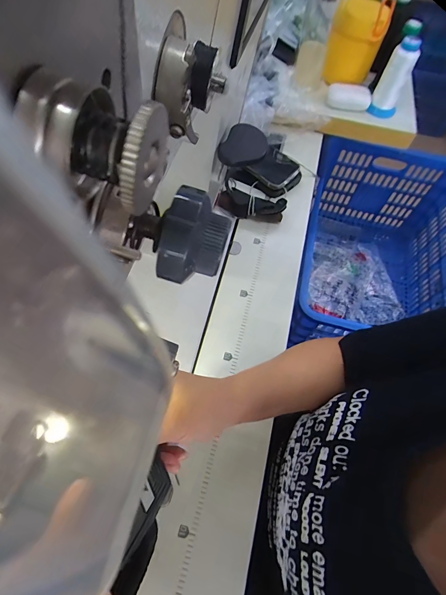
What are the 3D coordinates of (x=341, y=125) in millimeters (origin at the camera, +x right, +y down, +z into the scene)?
(231, -335, 635)

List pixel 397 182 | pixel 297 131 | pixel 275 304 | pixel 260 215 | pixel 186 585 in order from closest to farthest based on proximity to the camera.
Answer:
pixel 186 585
pixel 275 304
pixel 260 215
pixel 297 131
pixel 397 182

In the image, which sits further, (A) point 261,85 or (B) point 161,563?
(A) point 261,85

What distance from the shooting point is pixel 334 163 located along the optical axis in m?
0.96

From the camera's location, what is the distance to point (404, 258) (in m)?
1.09

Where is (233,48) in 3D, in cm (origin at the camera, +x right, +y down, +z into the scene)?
(0.7, -16.8, 21.9)

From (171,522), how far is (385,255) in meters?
1.02

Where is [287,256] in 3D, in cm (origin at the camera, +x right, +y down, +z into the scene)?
(10.4, -6.6, 52.0)

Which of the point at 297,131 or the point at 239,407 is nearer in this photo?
the point at 239,407

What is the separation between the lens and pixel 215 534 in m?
0.35

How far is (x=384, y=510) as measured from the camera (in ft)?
0.75

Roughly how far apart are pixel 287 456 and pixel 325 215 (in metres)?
0.94

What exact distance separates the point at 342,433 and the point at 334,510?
62 mm

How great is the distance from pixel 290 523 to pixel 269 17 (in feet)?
2.23

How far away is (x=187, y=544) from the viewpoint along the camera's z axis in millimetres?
342

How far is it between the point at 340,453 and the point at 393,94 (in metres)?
0.65

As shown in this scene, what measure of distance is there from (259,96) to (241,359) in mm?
441

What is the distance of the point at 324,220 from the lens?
1.14 metres

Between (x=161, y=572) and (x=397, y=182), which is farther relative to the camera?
(x=397, y=182)

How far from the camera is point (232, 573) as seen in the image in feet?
1.10

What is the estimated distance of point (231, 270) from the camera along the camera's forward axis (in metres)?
0.50

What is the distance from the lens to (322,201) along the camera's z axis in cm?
110.3

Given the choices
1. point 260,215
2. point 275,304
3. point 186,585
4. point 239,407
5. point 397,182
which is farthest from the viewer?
point 397,182
